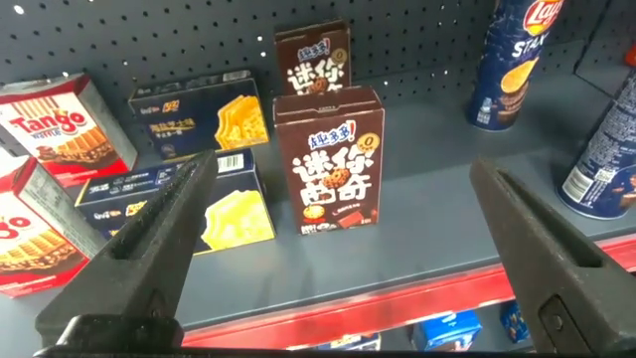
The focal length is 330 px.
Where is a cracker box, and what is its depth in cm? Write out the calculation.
Location: (56, 117)
Endpoints: (29, 152), (104, 103)
Size in the image = √((104 - 29)² + (152 - 103)²) = 90 px
True size ≈ 11.5 cm
Depth = focal length × true size / size in the image = 330 × 11.5 / 90 = 42.2 cm
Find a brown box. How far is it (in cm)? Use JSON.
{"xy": [330, 122], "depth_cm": 26.7}
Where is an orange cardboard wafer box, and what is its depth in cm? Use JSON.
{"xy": [50, 239], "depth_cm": 30.6}
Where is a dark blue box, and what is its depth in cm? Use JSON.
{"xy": [113, 197], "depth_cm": 28.7}
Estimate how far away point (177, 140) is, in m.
0.466
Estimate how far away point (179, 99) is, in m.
0.423
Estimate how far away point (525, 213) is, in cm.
9.0
